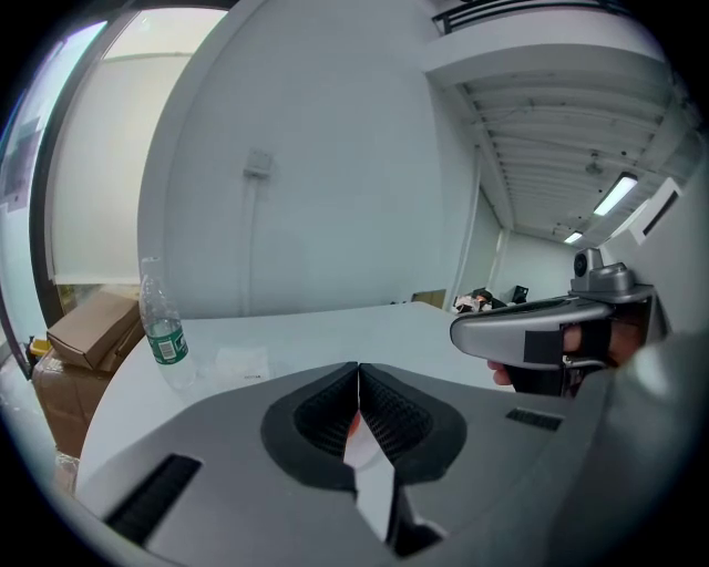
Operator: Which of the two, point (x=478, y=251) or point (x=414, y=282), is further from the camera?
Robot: Point (x=478, y=251).
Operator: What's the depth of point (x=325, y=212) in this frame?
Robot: 24.5 inches.
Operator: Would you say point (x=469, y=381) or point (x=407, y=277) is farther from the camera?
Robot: Point (x=407, y=277).
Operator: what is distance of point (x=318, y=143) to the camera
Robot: 20.2 inches.
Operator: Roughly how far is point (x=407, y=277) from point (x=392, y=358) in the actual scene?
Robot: 29.0 inches.
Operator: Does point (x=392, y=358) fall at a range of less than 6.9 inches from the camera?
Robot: No.
